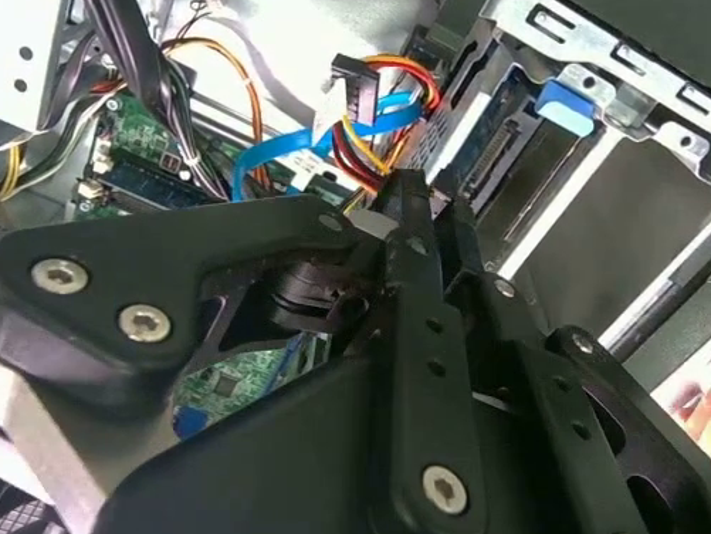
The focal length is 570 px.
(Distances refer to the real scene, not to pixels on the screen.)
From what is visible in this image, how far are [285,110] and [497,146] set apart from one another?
18.3 centimetres

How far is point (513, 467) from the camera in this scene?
0.081 m

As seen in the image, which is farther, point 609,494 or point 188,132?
point 188,132

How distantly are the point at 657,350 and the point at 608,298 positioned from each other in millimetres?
44

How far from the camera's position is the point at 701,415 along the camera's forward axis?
1.281 feet

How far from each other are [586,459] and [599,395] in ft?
0.106

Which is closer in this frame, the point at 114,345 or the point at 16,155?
the point at 114,345

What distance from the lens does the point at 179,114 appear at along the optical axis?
0.800 feet

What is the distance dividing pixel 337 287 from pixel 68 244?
50mm

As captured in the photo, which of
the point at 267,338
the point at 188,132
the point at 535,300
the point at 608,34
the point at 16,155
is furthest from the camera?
the point at 16,155

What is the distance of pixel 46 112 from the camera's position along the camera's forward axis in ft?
0.561

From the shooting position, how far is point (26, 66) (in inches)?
6.24

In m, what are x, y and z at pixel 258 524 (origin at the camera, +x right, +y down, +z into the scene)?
(-0.010, 0.026, 0.059)

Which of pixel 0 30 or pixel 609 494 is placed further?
pixel 0 30

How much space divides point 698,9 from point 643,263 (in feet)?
0.340

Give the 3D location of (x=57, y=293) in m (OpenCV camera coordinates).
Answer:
(-0.035, 0.003, 0.068)

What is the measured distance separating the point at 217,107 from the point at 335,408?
0.278 m

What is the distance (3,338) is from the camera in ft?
0.217

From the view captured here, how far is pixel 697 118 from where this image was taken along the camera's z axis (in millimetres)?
144

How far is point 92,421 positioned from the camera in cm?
6.7

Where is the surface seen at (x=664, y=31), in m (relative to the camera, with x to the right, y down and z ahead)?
(0.075, -0.057, 0.129)

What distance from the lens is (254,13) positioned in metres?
0.296

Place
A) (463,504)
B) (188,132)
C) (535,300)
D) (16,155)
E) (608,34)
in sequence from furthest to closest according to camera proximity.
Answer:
(16,155) > (535,300) > (188,132) > (608,34) > (463,504)
